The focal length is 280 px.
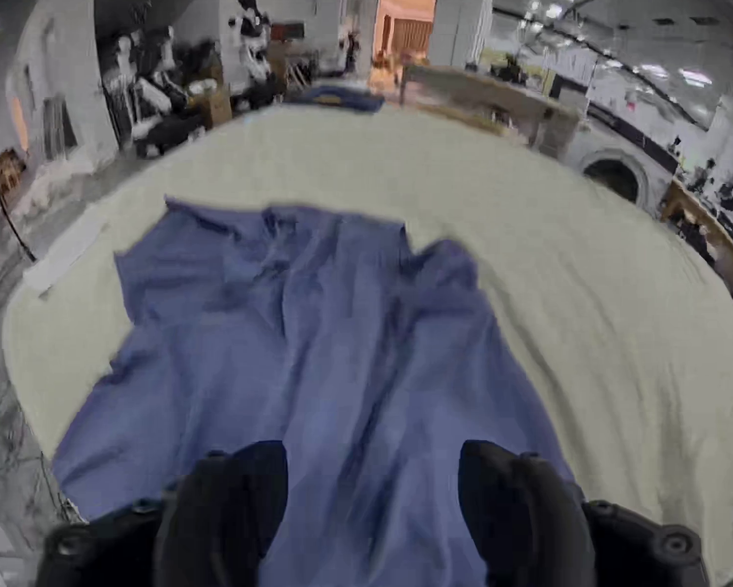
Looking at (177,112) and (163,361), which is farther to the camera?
(177,112)

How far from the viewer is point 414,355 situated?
19.7 centimetres

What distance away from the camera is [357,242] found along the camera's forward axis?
26.3 cm

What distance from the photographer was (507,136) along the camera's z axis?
1277 mm

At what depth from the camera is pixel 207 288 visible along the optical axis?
8.59 inches

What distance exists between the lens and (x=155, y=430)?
0.451ft

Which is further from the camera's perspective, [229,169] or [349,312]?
[229,169]

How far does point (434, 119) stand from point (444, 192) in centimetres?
50.0

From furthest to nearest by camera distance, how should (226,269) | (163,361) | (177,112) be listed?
(177,112) > (226,269) > (163,361)

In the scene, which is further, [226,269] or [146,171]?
[146,171]

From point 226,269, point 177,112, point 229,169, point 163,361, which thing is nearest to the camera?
point 163,361

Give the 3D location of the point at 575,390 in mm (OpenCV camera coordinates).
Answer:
(188, 83, 195)

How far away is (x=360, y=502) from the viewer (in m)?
0.134

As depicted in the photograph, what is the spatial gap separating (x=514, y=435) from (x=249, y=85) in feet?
11.871

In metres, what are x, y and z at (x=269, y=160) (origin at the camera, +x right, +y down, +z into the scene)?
(-0.153, -0.213, 0.400)

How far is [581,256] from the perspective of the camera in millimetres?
335

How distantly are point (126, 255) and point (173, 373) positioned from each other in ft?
0.585

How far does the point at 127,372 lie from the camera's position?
0.158 m

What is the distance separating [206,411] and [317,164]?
36.7 cm

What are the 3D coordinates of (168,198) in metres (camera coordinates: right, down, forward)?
(-0.242, -0.123, 0.280)

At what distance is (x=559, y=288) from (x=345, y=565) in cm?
33.7

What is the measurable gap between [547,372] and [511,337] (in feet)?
0.151

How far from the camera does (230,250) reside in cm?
24.3
